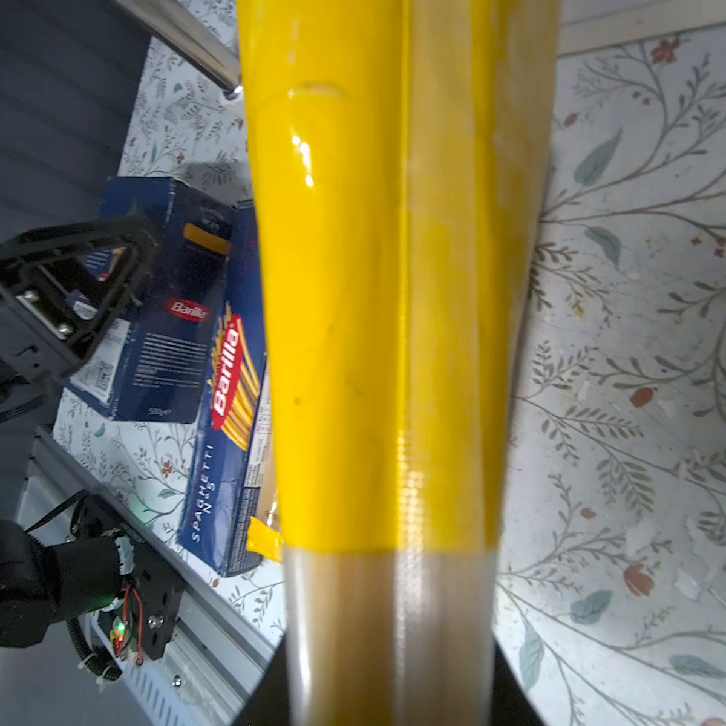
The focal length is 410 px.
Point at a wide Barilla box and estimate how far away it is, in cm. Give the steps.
Position in the image: (143, 374)
Edge pixels: (128, 420), (175, 180)
Apparent size = sqrt((175 - 128)^2 + (420 - 180)^2) = 245 px
Real size: about 19.1 cm
Distance = focal length * real size / apparent size = 410 * 19.1 / 245 = 32.0 cm
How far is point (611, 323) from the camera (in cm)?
21.0
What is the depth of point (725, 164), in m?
0.193
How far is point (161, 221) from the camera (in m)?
0.334
